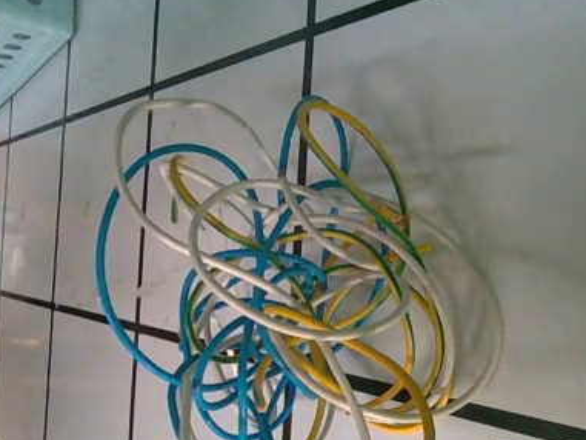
closer to camera (the spot at (x=546, y=270) vs the spot at (x=428, y=80)): spot at (x=546, y=270)
depth at the spot at (x=209, y=85) (mm): 226
the spot at (x=25, y=340) depth estimate (mm): 362
the spot at (x=332, y=391) depth (mm): 130
the spot at (x=48, y=242) distance to camera (mm): 342
the spot at (x=328, y=259) depth (mm): 163
